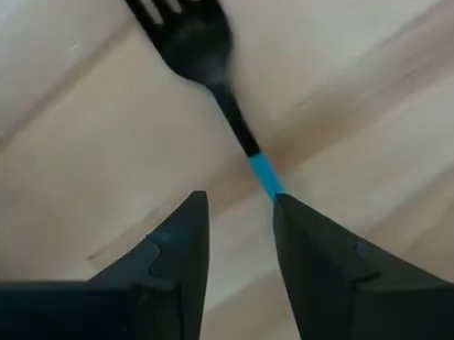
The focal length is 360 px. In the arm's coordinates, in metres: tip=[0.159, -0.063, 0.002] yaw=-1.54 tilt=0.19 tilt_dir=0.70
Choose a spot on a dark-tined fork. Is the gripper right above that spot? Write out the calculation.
Dark-tined fork: pixel (184, 20)
Going straight down, the gripper lands at: (243, 191)
Error right in the image ~ -0.019 m
Error up in the image ~ 0.058 m
Image right, in the arm's axes = (cos(yaw), sin(yaw)) = (cos(-1.54), sin(-1.54)) = (0.031, -1.000)
Image up, in the arm's axes = (-sin(yaw), cos(yaw)) = (1.000, 0.031)
Move = error right * image right + error up * image up = -0.019 * (0.031, -1.000) + 0.058 * (1.000, 0.031) = (0.057, 0.021) m
Goal = tip + move = (0.159, -0.063) + (0.057, 0.021) = (0.216, -0.042) m
Length of the move = sqrt(0.057**2 + 0.021**2) = 0.061 m
Lined up (within 0.02 m)? 0.061 >= 0.02, so no
